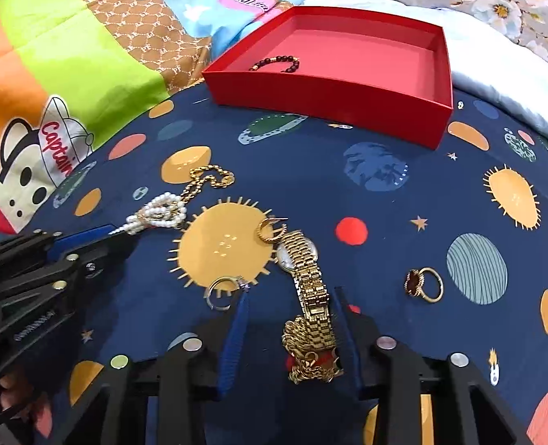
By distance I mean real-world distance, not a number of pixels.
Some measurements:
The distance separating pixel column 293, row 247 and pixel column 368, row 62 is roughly 272 millimetres.
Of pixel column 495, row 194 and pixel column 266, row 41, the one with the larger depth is pixel column 266, row 41.
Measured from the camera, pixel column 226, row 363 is 71 millimetres away.
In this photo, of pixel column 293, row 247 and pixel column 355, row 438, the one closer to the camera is pixel column 355, row 438.
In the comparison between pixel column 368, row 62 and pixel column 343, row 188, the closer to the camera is pixel column 343, row 188.
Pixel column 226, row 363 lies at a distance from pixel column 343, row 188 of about 131 millimetres.
